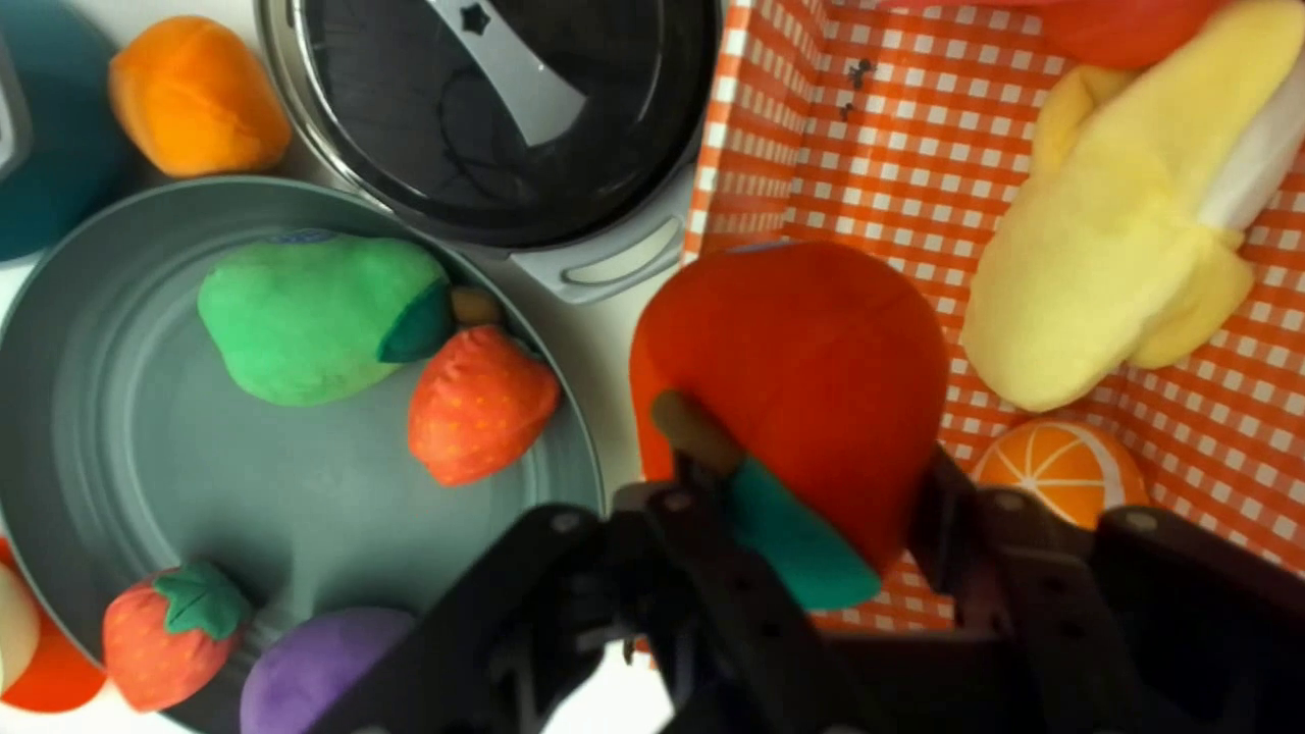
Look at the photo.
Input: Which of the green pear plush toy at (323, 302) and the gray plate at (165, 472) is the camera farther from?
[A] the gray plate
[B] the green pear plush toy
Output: [A] the gray plate
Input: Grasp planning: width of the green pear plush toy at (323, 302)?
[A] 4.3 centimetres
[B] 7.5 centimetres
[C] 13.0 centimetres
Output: [B] 7.5 centimetres
